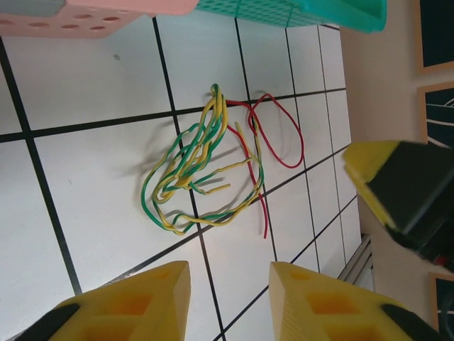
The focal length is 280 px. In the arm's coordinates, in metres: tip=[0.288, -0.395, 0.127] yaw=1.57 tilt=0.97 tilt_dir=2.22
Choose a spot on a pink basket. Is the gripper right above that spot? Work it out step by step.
Pink basket: pixel (78, 20)
Going straight down, the gripper lands at: (84, 236)
Offset right in the picture ≈ -0.022 m
Offset up in the picture ≈ 0.109 m
Picture right, in the arm's axes = (cos(yaw), sin(yaw)) = (cos(1.57), sin(1.57)) = (0.001, 1.000)
Picture up, in the arm's axes = (-sin(yaw), cos(yaw)) = (-1.000, 0.001)
Move = offset right * picture right + offset up * picture up = -0.022 * (0.001, 1.000) + 0.109 * (-1.000, 0.001) = (-0.109, -0.022) m
Target = tip + move = (0.288, -0.395) + (-0.109, -0.022) = (0.179, -0.417) m
Length of the move = sqrt((-0.109)^2 + (-0.022)^2) = 0.111 m
Lined up (within 0.02 m)? 0.111 >= 0.02, so no
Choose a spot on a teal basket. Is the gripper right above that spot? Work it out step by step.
Teal basket: pixel (364, 15)
Going straight down, the gripper lands at: (84, 236)
Offset right in the picture ≈ 0.180 m
Offset up in the picture ≈ 0.178 m
Picture right, in the arm's axes = (cos(yaw), sin(yaw)) = (cos(1.57), sin(1.57)) = (0.001, 1.000)
Picture up, in the arm's axes = (-sin(yaw), cos(yaw)) = (-1.000, 0.001)
Move = offset right * picture right + offset up * picture up = 0.180 * (0.001, 1.000) + 0.178 * (-1.000, 0.001) = (-0.178, 0.180) m
Target = tip + move = (0.288, -0.395) + (-0.178, 0.180) = (0.110, -0.215) m
Length of the move = sqrt((-0.178)^2 + 0.180^2) = 0.253 m
Lined up (within 0.02 m)? 0.253 >= 0.02, so no
